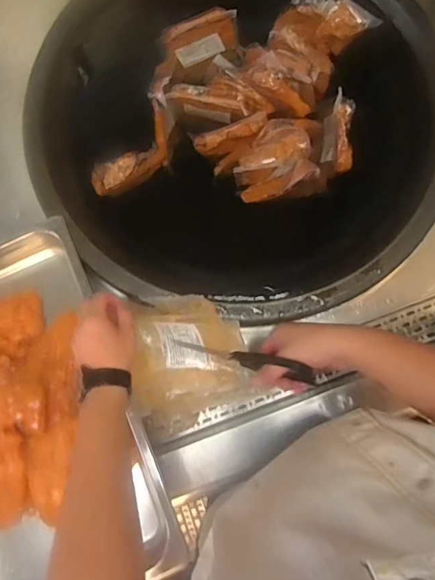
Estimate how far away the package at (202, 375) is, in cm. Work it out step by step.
Edges: (179, 298), (179, 434)
Physical size ~ 21.4 cm
Size in the image = 434 - 298 = 136 px
Focal length ~ 450 px
Depth = focal length * physical size / size in the image = 450 * 21.4 / 136 = 70.8 cm
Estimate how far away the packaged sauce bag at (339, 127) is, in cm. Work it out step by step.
Edges: (340, 88), (338, 174)
Physical size ~ 16.0 cm
Size in the image = sqrt((340 - 338)**2 + (174 - 88)**2) = 86 px
Depth = focal length * physical size / size in the image = 450 * 16.0 / 86 = 83.7 cm
